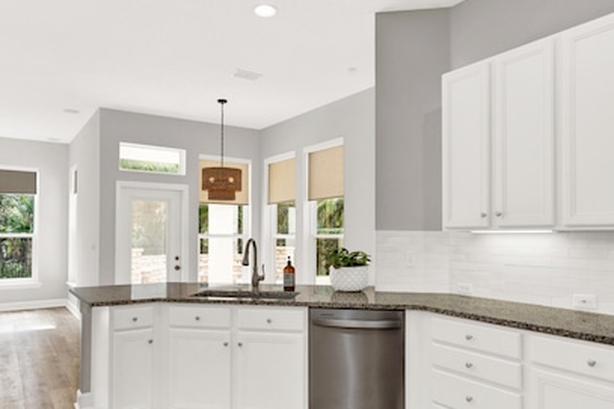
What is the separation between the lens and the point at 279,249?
7.26 meters

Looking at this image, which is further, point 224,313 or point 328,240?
point 328,240

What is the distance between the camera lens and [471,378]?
268 centimetres

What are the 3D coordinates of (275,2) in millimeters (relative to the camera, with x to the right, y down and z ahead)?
(-237, -1495, 3680)

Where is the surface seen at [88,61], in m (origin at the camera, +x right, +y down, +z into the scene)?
(-2.14, -1.39, 4.78)

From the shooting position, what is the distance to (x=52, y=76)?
17.1 ft

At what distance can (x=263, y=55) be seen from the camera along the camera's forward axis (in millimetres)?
4697

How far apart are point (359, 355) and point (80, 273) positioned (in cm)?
573

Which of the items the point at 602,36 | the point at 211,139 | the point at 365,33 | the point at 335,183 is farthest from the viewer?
the point at 211,139

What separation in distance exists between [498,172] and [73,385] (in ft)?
12.8

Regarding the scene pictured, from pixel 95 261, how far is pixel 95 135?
5.71 feet

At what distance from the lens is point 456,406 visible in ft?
9.06

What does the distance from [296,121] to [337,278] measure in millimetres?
3737

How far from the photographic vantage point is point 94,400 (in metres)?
3.44

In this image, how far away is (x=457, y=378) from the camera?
2.75m

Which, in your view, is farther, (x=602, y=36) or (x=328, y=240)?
(x=328, y=240)

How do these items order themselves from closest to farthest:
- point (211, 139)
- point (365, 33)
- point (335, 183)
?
point (365, 33) < point (335, 183) < point (211, 139)

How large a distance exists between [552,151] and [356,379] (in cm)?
178

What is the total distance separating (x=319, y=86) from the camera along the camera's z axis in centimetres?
563

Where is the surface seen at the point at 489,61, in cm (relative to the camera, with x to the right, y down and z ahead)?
(112, -88, 305)

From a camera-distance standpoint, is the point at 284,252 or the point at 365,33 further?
the point at 284,252

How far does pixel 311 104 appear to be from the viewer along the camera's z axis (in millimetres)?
6385

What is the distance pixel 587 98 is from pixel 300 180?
4428 millimetres
